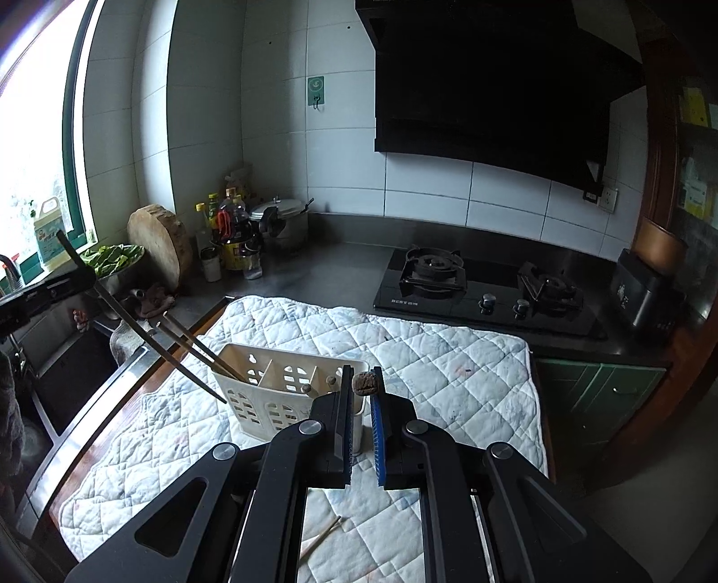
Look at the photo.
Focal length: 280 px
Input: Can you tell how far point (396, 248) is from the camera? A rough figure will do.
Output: 111 centimetres
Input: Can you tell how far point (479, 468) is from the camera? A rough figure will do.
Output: 6 centimetres
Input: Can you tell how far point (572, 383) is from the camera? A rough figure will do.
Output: 62 centimetres
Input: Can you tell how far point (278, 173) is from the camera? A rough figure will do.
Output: 110 centimetres
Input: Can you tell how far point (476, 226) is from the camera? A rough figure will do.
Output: 101 centimetres
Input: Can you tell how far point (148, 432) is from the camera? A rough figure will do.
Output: 35 centimetres
